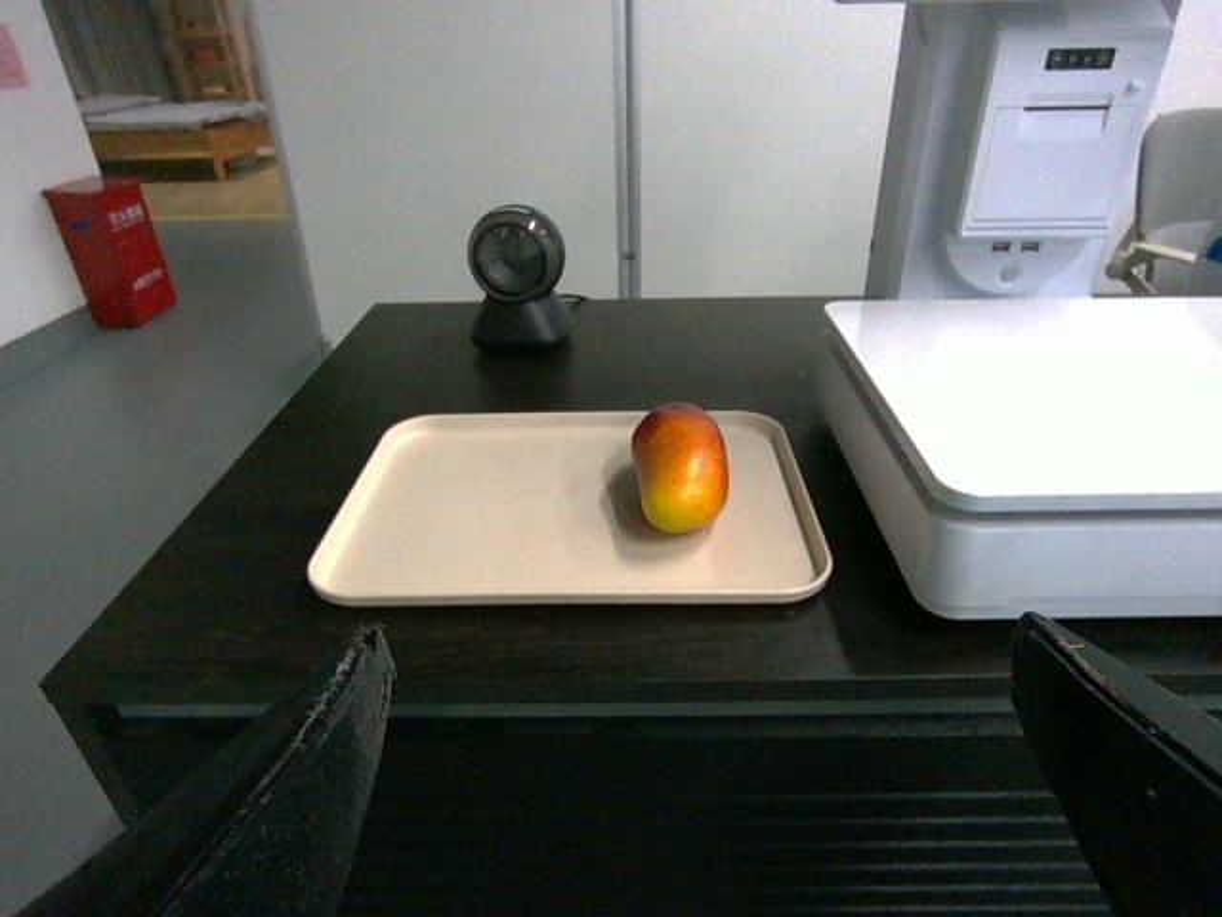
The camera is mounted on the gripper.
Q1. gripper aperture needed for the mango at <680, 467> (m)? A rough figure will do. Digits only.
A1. 0.06

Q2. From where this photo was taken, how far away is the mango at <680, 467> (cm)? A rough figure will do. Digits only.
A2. 46

